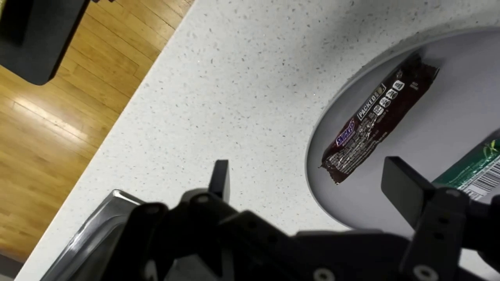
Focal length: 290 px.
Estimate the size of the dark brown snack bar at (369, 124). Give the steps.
Actual span ≈ 12.9 cm
Edge pixels: (329, 172), (423, 63)
Span in pixels = √((423 - 329)² + (172 - 63)²) = 144 px
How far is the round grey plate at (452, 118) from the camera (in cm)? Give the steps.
Actual span ≈ 24.0 cm
Edge pixels: (331, 216), (484, 31)
Span in pixels = √((484 - 331)² + (216 - 31)²) = 240 px
Depth = focal length × actual span / span in pixels = 290 × 24.0 / 240 = 29.0 cm
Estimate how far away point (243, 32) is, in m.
0.245
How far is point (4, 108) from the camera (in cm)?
138.8
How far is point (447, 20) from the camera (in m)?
0.226
